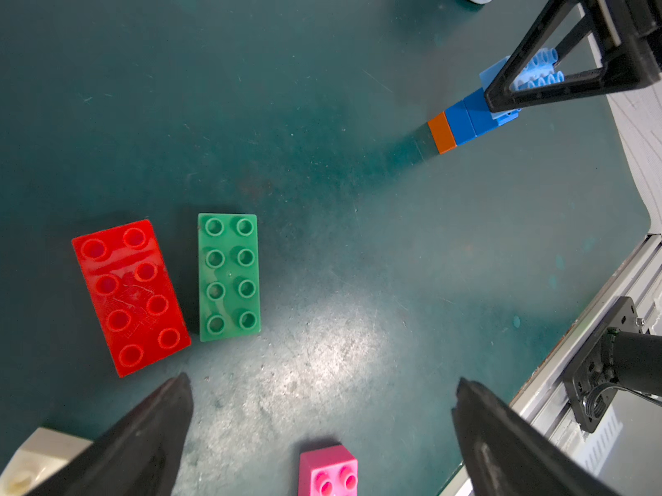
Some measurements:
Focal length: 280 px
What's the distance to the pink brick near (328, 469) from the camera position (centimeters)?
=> 16 centimeters.
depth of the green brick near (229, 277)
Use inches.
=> 6 inches.
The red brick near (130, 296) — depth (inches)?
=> 5 inches.
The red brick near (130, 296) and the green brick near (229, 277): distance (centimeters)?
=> 5 centimeters.
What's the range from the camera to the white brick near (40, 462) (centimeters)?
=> 11 centimeters.
